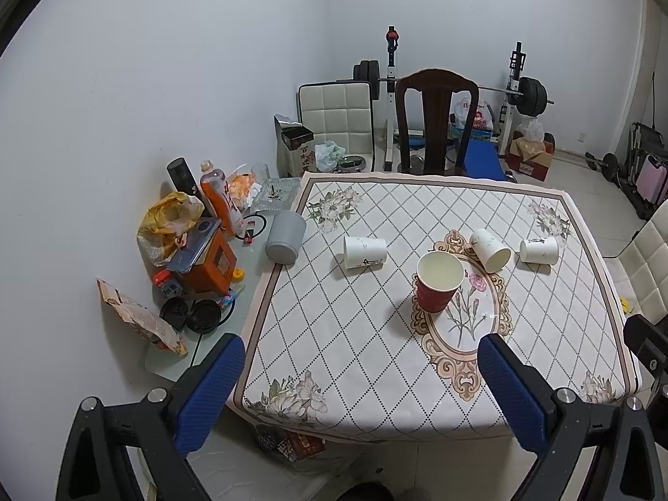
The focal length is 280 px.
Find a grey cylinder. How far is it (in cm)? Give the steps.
Position in the image: (286, 242)
Opposite edges: (277, 264), (294, 211)
Size in pixels = √((294 - 277)² + (264 - 211)²) = 56 px
Actual size ≈ 13.3 cm
Depth = focal length × actual size / size in pixels = 280 × 13.3 / 56 = 66.5 cm
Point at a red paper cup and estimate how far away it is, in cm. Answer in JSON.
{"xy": [438, 283], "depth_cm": 49.6}
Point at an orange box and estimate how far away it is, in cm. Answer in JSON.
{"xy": [209, 262], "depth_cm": 55.8}
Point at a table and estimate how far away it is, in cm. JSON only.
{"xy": [357, 345], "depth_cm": 52.7}
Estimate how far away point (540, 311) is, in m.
0.535
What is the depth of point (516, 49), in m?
1.526
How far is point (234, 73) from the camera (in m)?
0.787
